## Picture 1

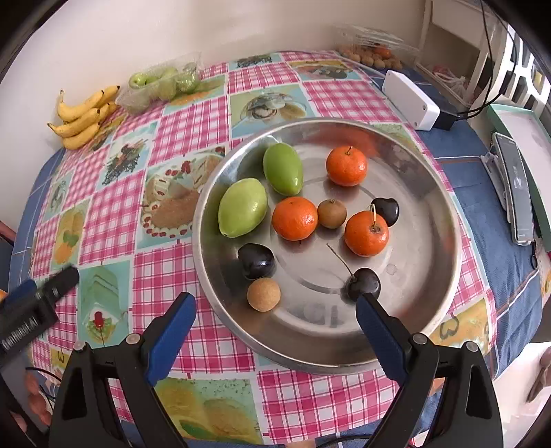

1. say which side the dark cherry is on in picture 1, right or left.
right
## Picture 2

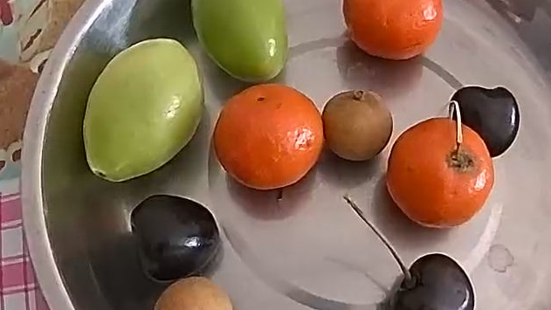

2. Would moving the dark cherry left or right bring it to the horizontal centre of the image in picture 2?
right
